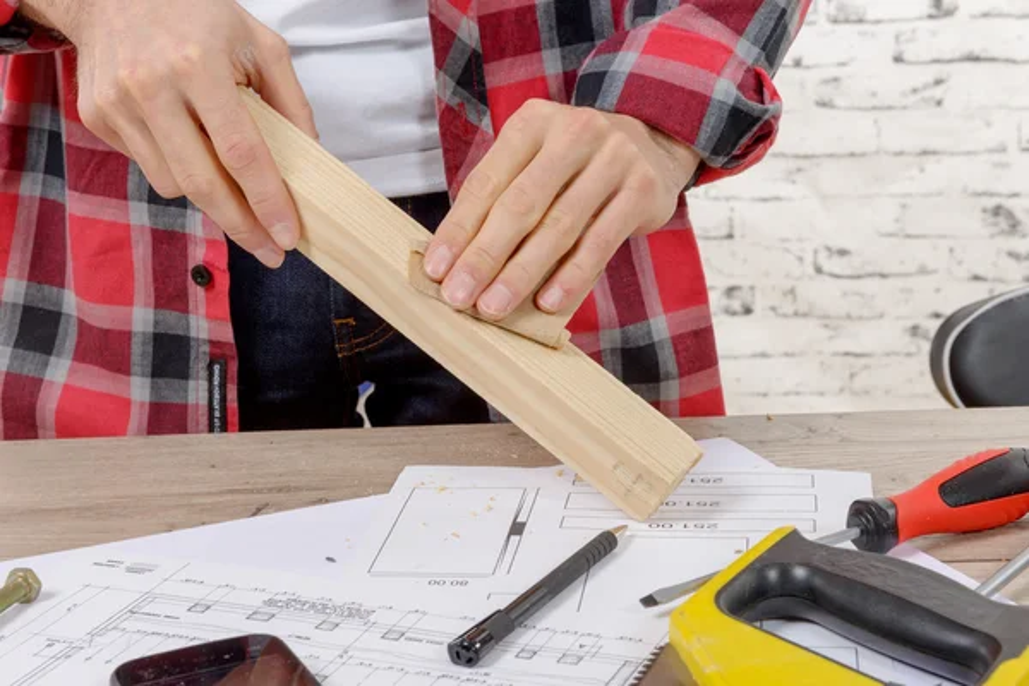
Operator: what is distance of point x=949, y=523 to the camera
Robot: 1.060 m
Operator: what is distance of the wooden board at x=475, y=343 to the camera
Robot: 1.072 m
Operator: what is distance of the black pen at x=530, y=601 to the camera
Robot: 0.999 m
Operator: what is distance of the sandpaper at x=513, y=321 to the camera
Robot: 1.079 m
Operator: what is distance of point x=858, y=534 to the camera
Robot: 1.045 m
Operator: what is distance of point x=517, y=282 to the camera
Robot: 1.059 m
